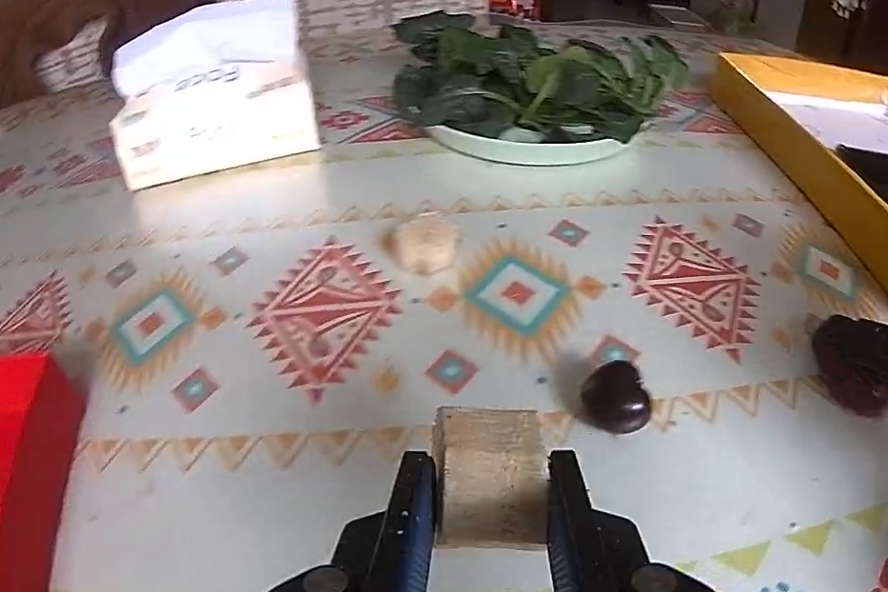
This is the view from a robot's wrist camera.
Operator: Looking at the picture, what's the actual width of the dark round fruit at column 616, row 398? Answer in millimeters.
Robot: 24 mm.
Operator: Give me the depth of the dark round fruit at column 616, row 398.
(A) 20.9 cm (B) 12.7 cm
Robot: A
